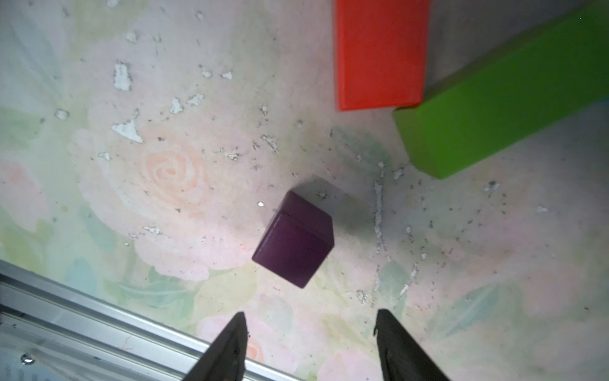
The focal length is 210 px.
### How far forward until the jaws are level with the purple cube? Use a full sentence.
Ignoring sideways offset, the purple cube is ahead of the fingertips along the gripper's pointing direction by 0.6 inches.

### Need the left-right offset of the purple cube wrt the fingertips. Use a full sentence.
Lining my fingers up with the purple cube takes a sideways move of 0.2 inches to the left.

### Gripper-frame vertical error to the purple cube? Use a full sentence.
Relative to where the jaws point in the wrist view, the purple cube is 1.0 inches up.

